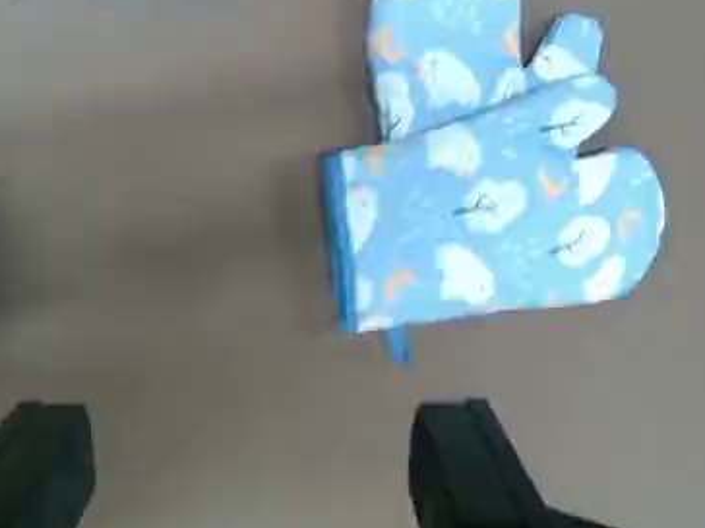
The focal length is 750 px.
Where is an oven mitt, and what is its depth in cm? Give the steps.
Location: (475, 215)
Opposite edges: (473, 115), (512, 308)
Size in the image = sqrt((512 - 473)^2 + (308 - 115)^2) = 197 px
Actual size ≈ 14.3 cm
Distance = focal length * actual size / size in the image = 750 * 14.3 / 197 = 54.4 cm
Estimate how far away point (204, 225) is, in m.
0.51
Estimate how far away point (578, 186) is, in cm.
53.3
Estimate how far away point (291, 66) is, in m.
0.49
